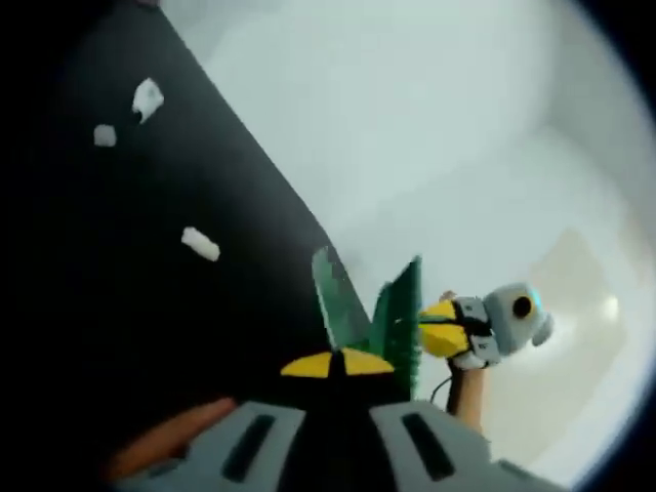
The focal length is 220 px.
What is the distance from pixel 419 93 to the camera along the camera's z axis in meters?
0.46

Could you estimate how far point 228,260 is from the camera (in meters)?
0.14

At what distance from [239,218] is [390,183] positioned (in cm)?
61.4

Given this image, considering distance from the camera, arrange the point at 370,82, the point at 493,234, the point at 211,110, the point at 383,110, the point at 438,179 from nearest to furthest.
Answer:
the point at 211,110 → the point at 370,82 → the point at 383,110 → the point at 493,234 → the point at 438,179

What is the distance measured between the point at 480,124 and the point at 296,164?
0.71 metres

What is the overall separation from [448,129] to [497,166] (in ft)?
1.02

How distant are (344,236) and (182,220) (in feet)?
2.26

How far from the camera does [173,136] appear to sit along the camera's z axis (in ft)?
0.40

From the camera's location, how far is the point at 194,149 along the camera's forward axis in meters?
0.15

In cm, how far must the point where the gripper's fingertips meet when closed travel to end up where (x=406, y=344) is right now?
5.0

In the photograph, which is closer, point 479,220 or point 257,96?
point 257,96

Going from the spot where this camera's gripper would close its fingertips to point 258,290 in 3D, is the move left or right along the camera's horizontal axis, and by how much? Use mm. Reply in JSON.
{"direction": "left", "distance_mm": 59}

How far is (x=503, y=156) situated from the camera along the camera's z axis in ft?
2.23

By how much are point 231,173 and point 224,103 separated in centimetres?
25.7

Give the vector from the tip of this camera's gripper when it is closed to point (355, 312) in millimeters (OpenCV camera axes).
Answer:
(41, 92, 345)

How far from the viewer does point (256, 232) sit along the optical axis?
0.21m

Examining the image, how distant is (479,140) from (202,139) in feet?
3.06

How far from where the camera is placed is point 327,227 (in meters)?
0.76

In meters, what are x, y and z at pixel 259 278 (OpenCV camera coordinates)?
(-0.065, 0.024, 0.170)

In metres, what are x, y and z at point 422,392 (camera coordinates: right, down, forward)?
(0.242, 0.408, 0.479)

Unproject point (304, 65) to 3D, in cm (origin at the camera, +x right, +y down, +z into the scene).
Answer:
(-7.2, -39.8, 33.5)

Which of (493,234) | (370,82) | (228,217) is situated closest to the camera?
(228,217)

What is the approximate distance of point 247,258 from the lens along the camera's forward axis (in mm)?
165

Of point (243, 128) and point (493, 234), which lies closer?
point (243, 128)

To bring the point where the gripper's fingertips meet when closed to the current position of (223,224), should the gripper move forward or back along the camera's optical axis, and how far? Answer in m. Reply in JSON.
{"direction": "forward", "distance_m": 0.029}

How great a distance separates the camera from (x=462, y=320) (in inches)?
6.45

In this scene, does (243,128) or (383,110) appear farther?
(383,110)
